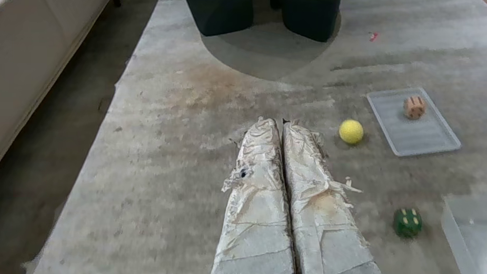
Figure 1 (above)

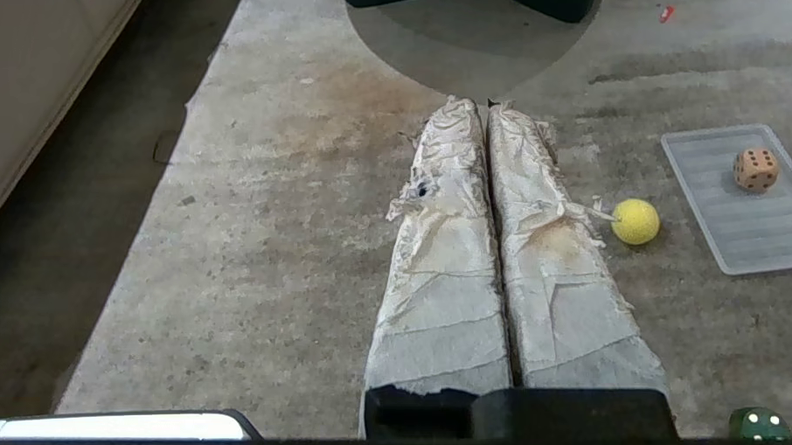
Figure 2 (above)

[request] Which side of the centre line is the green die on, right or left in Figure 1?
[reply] right
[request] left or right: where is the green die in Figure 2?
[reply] right
